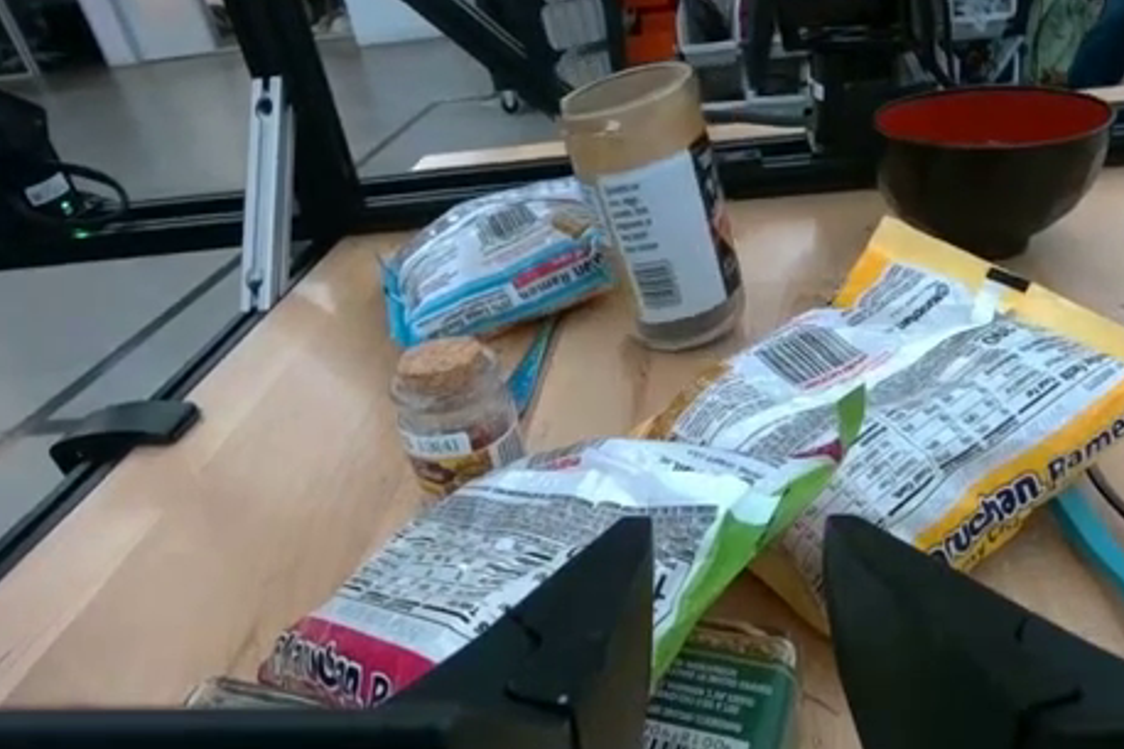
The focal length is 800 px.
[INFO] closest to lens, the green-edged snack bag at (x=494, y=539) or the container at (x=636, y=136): the green-edged snack bag
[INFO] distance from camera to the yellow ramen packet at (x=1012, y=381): 9.1 inches
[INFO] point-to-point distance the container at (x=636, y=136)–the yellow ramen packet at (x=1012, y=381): 6.6 inches
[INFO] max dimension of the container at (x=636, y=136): 4.7 inches
